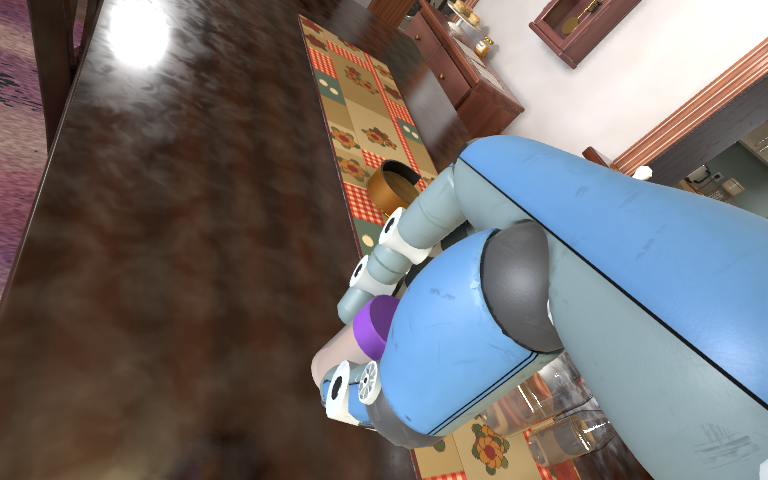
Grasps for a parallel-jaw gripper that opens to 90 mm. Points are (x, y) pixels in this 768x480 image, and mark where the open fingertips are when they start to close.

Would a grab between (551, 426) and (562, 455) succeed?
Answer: No

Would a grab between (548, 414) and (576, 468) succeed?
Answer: Yes

